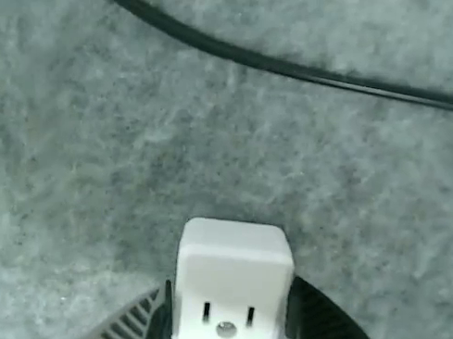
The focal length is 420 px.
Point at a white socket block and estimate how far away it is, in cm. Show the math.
Position in the image: (234, 266)
Edges: (174, 308), (281, 318)
Span in the image = sqrt((281 - 174)^2 + (318 - 308)^2) = 107 px
Actual span: about 2.9 cm
Depth = focal length * actual span / span in the image = 420 * 2.9 / 107 = 11.4 cm
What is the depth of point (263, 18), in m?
0.108
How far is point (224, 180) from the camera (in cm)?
12.2
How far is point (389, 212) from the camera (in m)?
0.124
